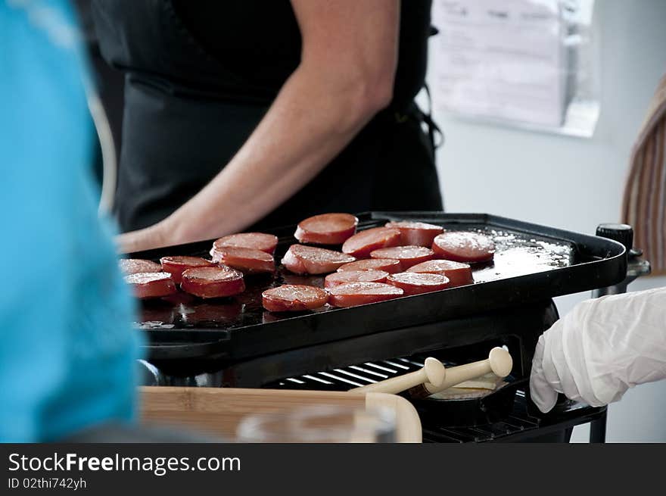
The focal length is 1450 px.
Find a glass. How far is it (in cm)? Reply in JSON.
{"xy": [319, 426], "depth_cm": 88.4}
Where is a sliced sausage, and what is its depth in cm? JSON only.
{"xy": [362, 294], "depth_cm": 128.7}
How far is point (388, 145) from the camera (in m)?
1.776
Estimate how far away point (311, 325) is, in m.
1.196
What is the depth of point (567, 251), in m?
1.466
